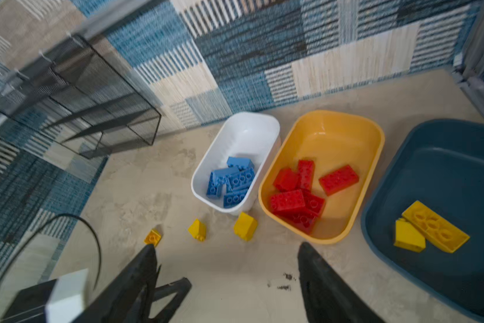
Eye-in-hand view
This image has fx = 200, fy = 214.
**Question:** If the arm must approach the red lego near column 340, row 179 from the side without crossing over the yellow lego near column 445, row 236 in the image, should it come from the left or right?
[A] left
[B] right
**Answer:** A

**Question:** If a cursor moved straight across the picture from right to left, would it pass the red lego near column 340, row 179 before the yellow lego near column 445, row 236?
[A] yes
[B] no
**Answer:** B

